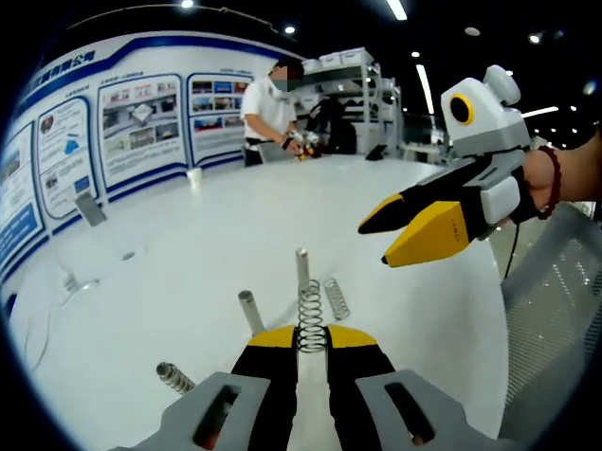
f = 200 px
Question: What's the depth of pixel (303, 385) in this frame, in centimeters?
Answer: 12.1 cm

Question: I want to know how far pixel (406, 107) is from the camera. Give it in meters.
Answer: 3.794 m

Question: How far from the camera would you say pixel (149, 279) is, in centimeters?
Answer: 24.4 cm

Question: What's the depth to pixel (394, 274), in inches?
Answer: 9.3 in

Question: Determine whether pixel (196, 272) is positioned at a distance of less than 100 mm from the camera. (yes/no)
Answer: No

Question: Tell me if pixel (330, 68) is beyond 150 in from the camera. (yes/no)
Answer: No

